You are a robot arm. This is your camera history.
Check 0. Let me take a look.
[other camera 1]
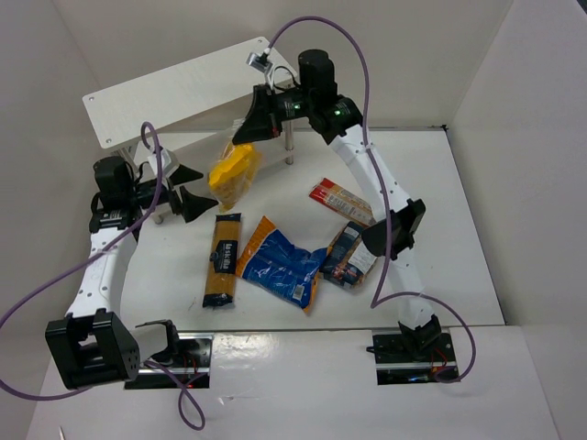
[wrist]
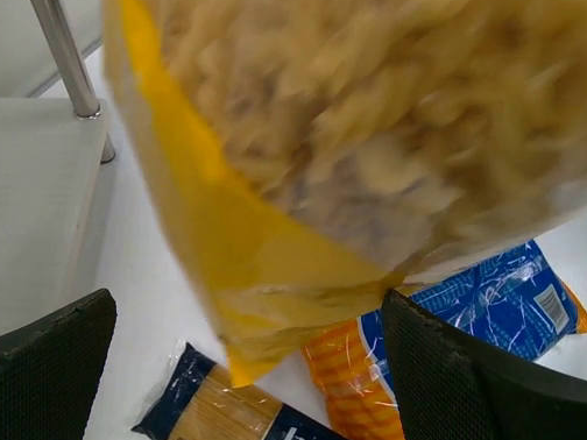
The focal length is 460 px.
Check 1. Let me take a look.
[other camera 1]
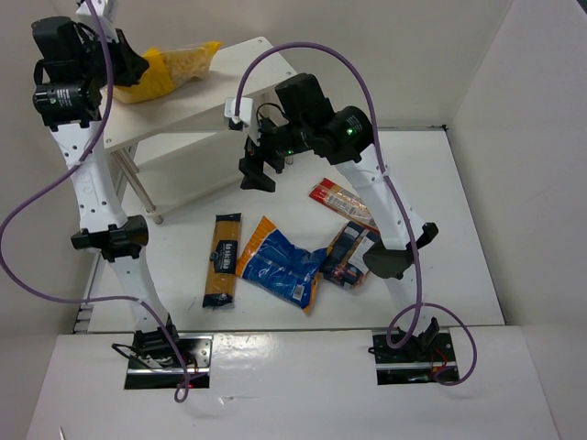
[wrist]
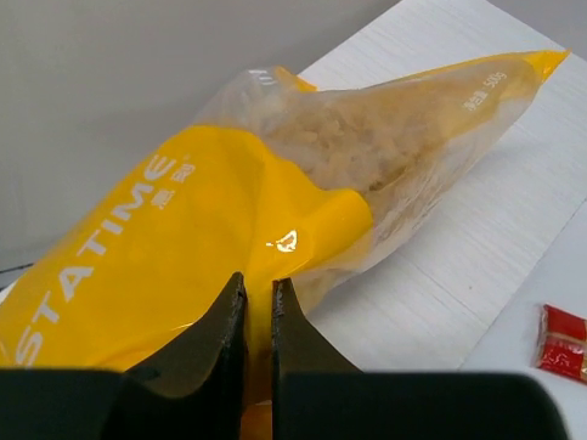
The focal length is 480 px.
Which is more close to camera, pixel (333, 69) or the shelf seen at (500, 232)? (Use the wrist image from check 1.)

The shelf seen at (500, 232).

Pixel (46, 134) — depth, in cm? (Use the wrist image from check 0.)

44.6 centimeters.

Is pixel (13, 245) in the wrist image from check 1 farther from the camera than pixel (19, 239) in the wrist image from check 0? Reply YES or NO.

YES.

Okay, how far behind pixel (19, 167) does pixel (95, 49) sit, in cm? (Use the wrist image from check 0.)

23.6 centimeters.

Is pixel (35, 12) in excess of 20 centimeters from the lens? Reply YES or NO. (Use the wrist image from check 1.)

YES.

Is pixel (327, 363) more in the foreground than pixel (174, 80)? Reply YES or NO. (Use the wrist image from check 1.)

YES.

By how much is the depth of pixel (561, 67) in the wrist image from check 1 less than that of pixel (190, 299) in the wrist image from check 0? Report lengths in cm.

6.1 centimeters.

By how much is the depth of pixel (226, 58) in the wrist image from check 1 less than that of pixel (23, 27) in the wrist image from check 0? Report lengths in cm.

12.5 centimeters.

